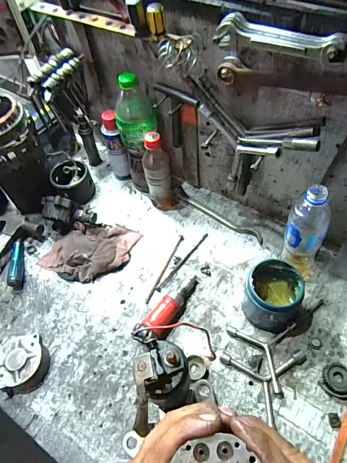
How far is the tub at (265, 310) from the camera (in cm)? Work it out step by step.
Endpoints: (274, 258), (274, 334)
True span: about 12.8 cm
Span in pixels = 334 - 258 = 76 px
Focal length: about 320 px
Depth = focal length * true span / span in pixels = 320 * 12.8 / 76 = 53.9 cm
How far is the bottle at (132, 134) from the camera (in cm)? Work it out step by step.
Endpoints: (117, 78), (148, 191)
True span: about 24.5 cm
Span in pixels = sqrt((148 - 117)^2 + (191 - 78)^2) = 117 px
Depth = focal length * true span / span in pixels = 320 * 24.5 / 117 = 67.0 cm
